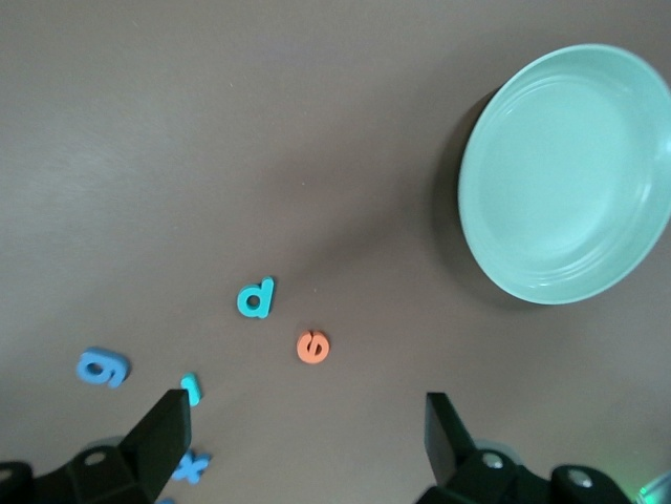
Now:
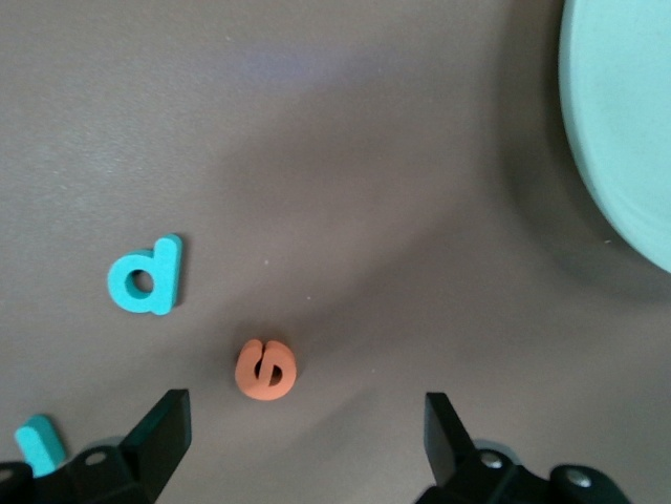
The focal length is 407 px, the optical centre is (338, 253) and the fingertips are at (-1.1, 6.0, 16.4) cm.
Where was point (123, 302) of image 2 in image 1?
[244, 312]
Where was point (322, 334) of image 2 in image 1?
[342, 327]
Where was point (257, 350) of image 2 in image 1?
[309, 336]
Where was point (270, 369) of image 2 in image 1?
[315, 346]
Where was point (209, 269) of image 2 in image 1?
[286, 293]
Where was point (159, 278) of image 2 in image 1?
[263, 299]
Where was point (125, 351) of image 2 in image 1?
[241, 338]
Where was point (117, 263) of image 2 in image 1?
[243, 291]
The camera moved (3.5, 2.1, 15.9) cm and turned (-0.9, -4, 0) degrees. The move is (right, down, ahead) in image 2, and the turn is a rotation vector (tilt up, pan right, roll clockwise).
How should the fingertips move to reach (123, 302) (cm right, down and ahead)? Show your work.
Match in image 1: (244, 312)
Lens distortion: small
Without the rotation = (244, 312) rotated by (0.9, 4, 0) degrees = (274, 305)
Parallax in x = 274 − 123 = 151 px
Pixels from centre = 274 − 338 = -64 px
Depth = (focal length × move right − pixels from centre × move ahead) ÷ parallax = (407 × 3.5 − (-64) × 15.9) ÷ 151 = (1424.5 − (-1017.6)) ÷ 151 = 2442.1 ÷ 151 = 16.2 cm
Right of the camera = (x − centre x) × depth ÷ focal length = (123 − 338) × 16.2 ÷ 407 = -8.6 cm
Down from the camera = (y − centre y) × depth ÷ focal length = (302 − 253) × 16.2 ÷ 407 = 2.0 cm
From the fingertips = (right, down, depth) − fingertips = (-8.6, 2.0, 16.2) − (-1.1, 6.0, 16.4) = (-7.5, -4.0, -0.2) cm
If I closed now, would that point be between the fingertips? no
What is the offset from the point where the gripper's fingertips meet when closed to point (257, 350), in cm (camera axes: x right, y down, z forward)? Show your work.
Match in image 1: (309, 336)
Lens distortion: small
Without the rotation = (309, 336) rotated by (0.9, 4, 0) degrees = (338, 329)
Parallax in x = 338 − 257 = 81 px
Pixels from centre = 338 − 338 = 0 px
Depth = (focal length × move right − pixels from centre × move ahead) ÷ parallax = (407 × 3.5 − 0 × 15.9) ÷ 81 = (1424.5 − 0) ÷ 81 = 1424.5 ÷ 81 = 17.6 cm
Right of the camera = (x − centre x) × depth ÷ focal length = (257 − 338) × 17.6 ÷ 407 = -3.5 cm
Down from the camera = (y − centre y) × depth ÷ focal length = (350 − 253) × 17.6 ÷ 407 = 4.2 cm
From the fingertips = (right, down, depth) − fingertips = (-3.5, 4.2, 17.6) − (-1.1, 6.0, 16.4) = (-2.4, -1.8, 1.2) cm
If I closed now, would that point be between the fingertips? maybe
